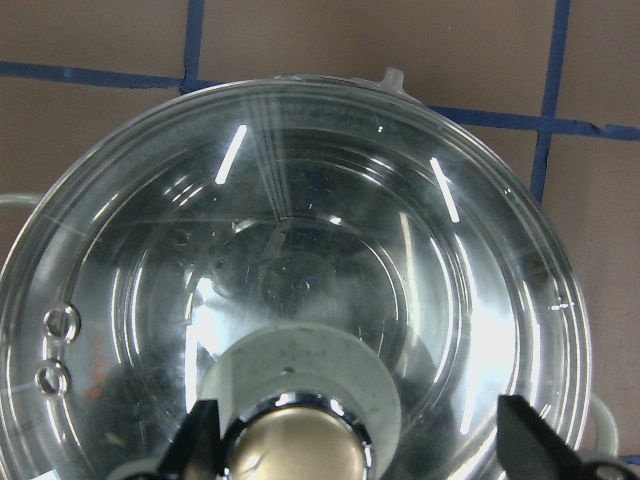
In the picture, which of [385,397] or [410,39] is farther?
[410,39]

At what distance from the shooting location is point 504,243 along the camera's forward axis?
0.203 meters

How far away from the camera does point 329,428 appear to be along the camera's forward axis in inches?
4.94

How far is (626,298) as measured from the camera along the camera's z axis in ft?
1.083

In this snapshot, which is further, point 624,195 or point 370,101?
point 624,195

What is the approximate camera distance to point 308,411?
12.6 centimetres

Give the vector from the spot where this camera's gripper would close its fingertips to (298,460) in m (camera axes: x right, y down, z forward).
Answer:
(-0.018, 0.001, -0.035)

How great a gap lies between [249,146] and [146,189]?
0.047m

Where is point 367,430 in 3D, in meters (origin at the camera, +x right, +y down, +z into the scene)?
(0.014, 0.058, 0.143)

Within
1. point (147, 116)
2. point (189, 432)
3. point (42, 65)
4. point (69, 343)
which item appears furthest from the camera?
point (42, 65)

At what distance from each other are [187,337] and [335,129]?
0.412ft

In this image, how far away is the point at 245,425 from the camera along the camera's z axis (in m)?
0.126

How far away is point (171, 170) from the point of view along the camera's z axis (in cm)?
19.5

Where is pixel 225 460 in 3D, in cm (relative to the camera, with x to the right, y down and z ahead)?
(-2.7, 6.2, 13.1)

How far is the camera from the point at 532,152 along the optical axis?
31.5cm

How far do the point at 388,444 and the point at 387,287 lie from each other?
4.66 inches

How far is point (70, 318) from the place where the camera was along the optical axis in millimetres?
193

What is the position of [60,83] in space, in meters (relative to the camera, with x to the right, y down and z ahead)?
(-0.167, -0.101, 0.296)

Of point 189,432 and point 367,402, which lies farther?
point 367,402

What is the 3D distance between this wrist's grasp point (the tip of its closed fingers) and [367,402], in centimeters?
1.6

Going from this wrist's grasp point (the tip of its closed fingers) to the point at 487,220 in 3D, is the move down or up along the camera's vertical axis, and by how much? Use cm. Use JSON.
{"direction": "up", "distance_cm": 6.7}

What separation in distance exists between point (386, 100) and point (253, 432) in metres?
0.129

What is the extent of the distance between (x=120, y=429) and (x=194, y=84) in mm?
208

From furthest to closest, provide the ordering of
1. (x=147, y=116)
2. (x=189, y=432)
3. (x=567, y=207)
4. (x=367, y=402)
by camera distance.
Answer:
1. (x=567, y=207)
2. (x=147, y=116)
3. (x=367, y=402)
4. (x=189, y=432)

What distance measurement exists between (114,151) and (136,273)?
63 millimetres

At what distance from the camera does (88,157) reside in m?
0.174

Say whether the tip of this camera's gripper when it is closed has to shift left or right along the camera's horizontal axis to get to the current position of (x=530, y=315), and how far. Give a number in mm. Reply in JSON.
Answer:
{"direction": "right", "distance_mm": 80}
